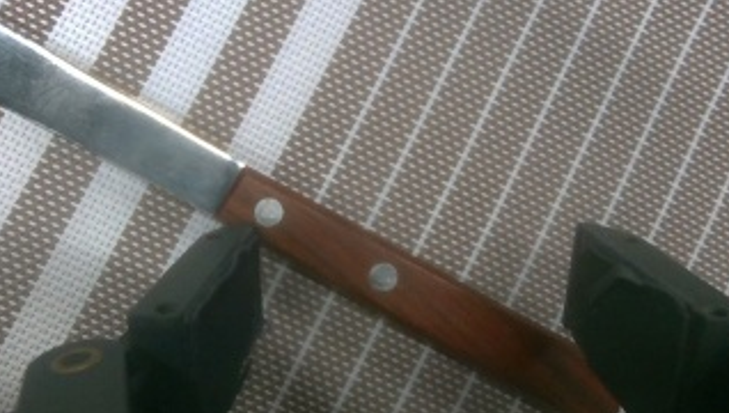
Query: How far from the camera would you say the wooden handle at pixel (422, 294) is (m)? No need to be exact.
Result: Maybe 0.11 metres.
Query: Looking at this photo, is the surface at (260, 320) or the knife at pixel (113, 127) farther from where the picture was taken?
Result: the knife at pixel (113, 127)
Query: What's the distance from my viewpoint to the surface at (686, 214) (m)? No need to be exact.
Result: Around 0.13 metres.
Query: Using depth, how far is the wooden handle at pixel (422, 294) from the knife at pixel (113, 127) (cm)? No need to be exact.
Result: It's about 8 centimetres.
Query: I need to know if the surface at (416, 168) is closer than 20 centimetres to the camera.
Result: Yes
